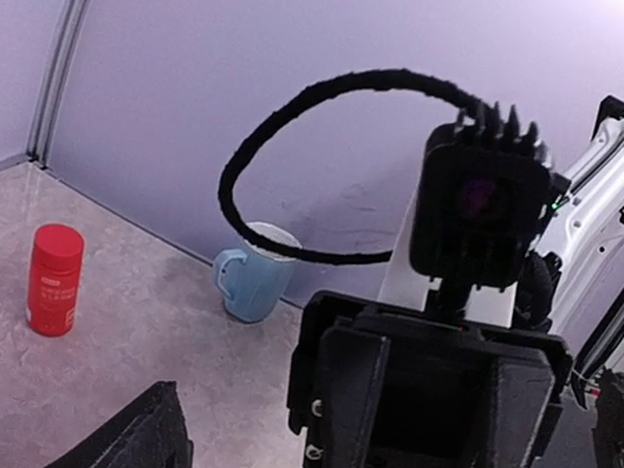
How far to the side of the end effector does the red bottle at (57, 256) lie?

Left 0.293 meters

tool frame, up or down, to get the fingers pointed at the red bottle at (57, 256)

Down

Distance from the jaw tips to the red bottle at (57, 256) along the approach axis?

Around 0.235 meters

